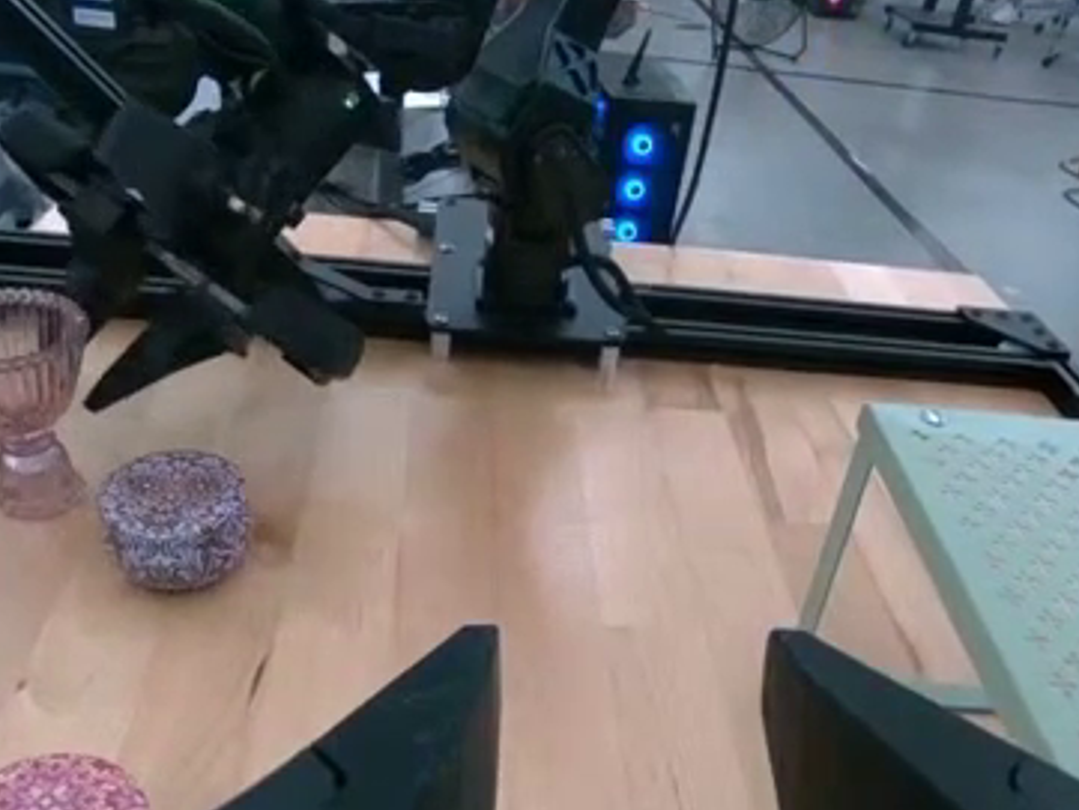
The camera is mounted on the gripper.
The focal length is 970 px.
Hey, how wide's the mauve patterned holder located at 174,509? Answer: I'd estimate 5.6 cm.
